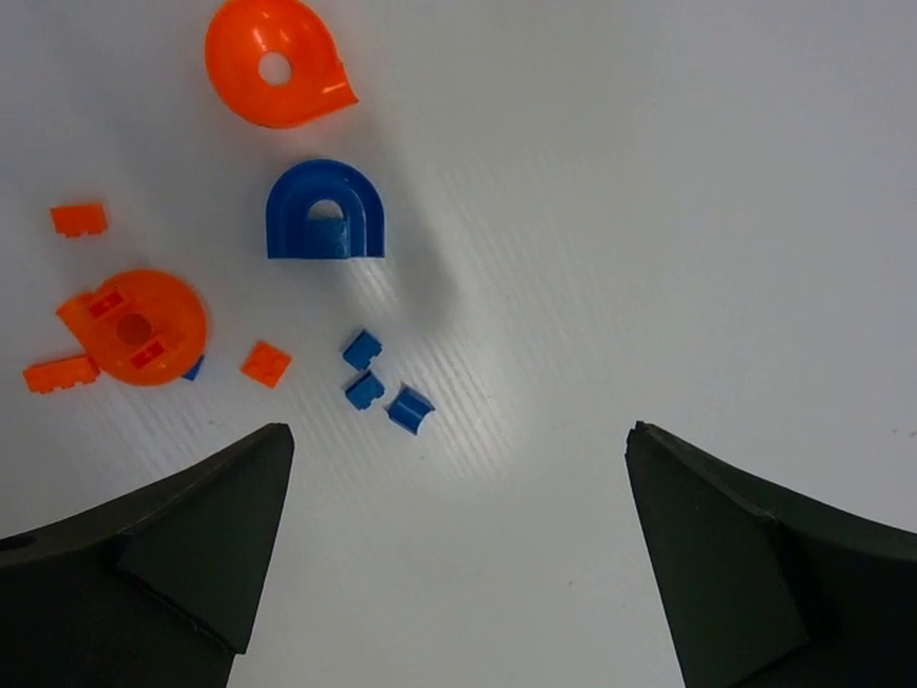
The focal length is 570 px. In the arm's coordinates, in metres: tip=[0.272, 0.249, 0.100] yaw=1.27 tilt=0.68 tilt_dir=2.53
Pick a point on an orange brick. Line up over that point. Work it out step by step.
Orange brick: at (265, 366)
Going straight down, the gripper lands at: (398, 345)
Offset right in the picture: about -0.059 m
Offset up in the picture: about -0.006 m
Picture right, in the arm's axes = (cos(yaw), sin(yaw)) = (cos(1.27), sin(1.27)) = (0.296, 0.955)
Picture up, in the arm's axes = (-sin(yaw), cos(yaw)) = (-0.955, 0.296)
Move = offset right * picture right + offset up * picture up = -0.059 * (0.296, 0.955) + (-0.006) * (-0.955, 0.296) = (-0.012, -0.058) m
New position = tip + move = (0.272, 0.249) + (-0.012, -0.058) = (0.260, 0.191) m
Distance to move = sqrt((-0.012)^2 + (-0.058)^2) = 0.059 m
Already lined up (within 0.02 m)? 0.059 >= 0.02, so no
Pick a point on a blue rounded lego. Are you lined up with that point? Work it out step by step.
Blue rounded lego: at (354, 235)
Going straight down, the gripper lands at: (398, 345)
Offset right in the picture: about -0.019 m
Offset up in the picture: about 0.051 m
Picture right, in the arm's axes = (cos(yaw), sin(yaw)) = (cos(1.27), sin(1.27)) = (0.296, 0.955)
Picture up, in the arm's axes = (-sin(yaw), cos(yaw)) = (-0.955, 0.296)
Move = offset right * picture right + offset up * picture up = -0.019 * (0.296, 0.955) + 0.051 * (-0.955, 0.296) = (-0.054, -0.003) m
New position = tip + move = (0.272, 0.249) + (-0.054, -0.003) = (0.218, 0.246) m
Distance to move = sqrt((-0.054)^2 + (-0.003)^2) = 0.054 m
Lined up (within 0.02 m)? 0.054 >= 0.02, so no
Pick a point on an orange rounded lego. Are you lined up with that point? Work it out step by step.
Orange rounded lego: at (250, 29)
Going straight down, the gripper lands at: (398, 345)
Offset right in the picture: about -0.055 m
Offset up in the picture: about 0.125 m
Picture right, in the arm's axes = (cos(yaw), sin(yaw)) = (cos(1.27), sin(1.27)) = (0.296, 0.955)
Picture up, in the arm's axes = (-sin(yaw), cos(yaw)) = (-0.955, 0.296)
Move = offset right * picture right + offset up * picture up = -0.055 * (0.296, 0.955) + 0.125 * (-0.955, 0.296) = (-0.136, -0.016) m
New position = tip + move = (0.272, 0.249) + (-0.136, -0.016) = (0.136, 0.233) m
Distance to move = sqrt((-0.136)^2 + (-0.016)^2) = 0.137 m
Lined up (within 0.02 m)? 0.137 >= 0.02, so no
